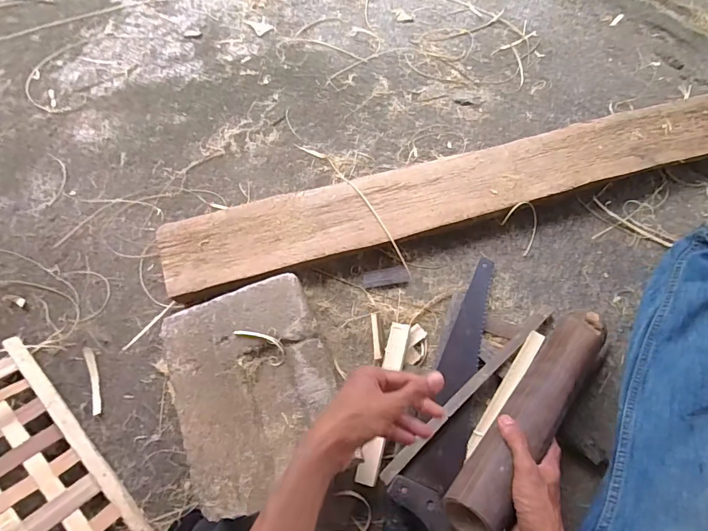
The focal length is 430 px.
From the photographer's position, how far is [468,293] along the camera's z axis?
68.1 cm

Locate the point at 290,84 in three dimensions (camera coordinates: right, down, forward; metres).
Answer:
(-0.131, -0.386, 0.927)

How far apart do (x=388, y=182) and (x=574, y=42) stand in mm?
585

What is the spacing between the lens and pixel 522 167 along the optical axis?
0.723 m

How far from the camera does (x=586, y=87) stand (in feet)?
2.791

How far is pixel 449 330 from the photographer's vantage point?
0.665 m

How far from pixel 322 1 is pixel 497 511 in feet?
3.559

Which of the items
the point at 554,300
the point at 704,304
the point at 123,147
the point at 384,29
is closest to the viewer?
the point at 704,304

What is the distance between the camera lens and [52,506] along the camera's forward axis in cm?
59.8

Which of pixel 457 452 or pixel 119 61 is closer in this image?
pixel 457 452

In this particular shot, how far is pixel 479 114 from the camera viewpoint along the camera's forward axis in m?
0.852

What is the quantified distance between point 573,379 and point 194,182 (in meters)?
0.724

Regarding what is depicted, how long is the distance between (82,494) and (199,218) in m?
0.415

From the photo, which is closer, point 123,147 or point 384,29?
point 123,147

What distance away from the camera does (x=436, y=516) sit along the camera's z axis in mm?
538

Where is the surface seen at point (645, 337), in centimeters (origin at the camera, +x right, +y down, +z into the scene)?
(40.1, 9.9, 55.0)

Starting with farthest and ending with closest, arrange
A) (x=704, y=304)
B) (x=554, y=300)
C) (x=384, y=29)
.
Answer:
(x=384, y=29) > (x=554, y=300) > (x=704, y=304)

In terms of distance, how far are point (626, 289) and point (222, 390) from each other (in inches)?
25.37

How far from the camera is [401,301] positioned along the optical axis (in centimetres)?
70.5

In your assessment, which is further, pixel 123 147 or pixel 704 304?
pixel 123 147

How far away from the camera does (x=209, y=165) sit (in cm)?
85.2

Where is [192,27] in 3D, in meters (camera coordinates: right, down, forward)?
(-0.362, -0.541, 1.012)

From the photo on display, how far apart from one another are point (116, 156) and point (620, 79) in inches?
40.44
